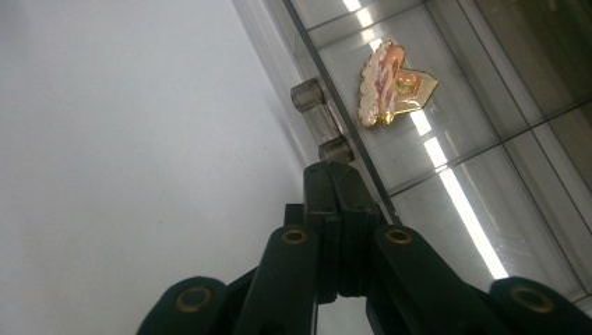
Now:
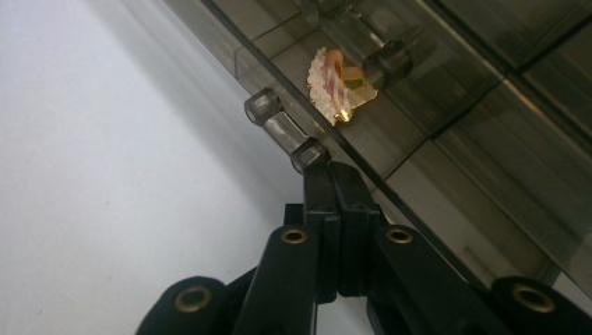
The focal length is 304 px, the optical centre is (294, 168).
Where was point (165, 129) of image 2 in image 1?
[363, 31]
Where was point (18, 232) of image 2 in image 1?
[250, 89]
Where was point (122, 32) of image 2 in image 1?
out of view
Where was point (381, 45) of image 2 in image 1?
moved
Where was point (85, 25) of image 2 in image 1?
out of view
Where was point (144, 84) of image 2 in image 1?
out of view
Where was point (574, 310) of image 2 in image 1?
on the gripper
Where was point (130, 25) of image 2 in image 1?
out of view
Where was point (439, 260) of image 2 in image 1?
on the gripper
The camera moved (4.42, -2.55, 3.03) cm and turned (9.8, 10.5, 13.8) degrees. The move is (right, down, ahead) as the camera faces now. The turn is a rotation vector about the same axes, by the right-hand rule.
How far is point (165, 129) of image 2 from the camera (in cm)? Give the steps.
Match in image 1: (363, 31)
Lens distortion: small
With the camera's turn undone = (363, 31) rotated by (-9.8, -10.5, -13.8) degrees = (278, 86)
Parallax in x = 278 - 165 = 113 px
Pixels from centre = 278 - 294 = -16 px
Depth = (focal length × move right - pixels from centre × move ahead) / parallax = (304 × 4.42 - (-16) × 3.03) / 113 = (1343.68 - (-48.48)) / 113 = 1392.16 / 113 = 12.3 cm
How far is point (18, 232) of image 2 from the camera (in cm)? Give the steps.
Match in image 1: (250, 89)
Lens distortion: small
With the camera's turn undone = (250, 89) rotated by (-9.8, -10.5, -13.8) degrees = (181, 160)
Parallax in x = 181 - 18 = 163 px
Pixels from centre = 181 - 294 = -113 px
Depth = (focal length × move right - pixels from centre × move ahead) / parallax = (304 × 4.42 - (-113) × 3.03) / 163 = (1343.68 - (-342.39)) / 163 = 1686.07 / 163 = 10.3 cm
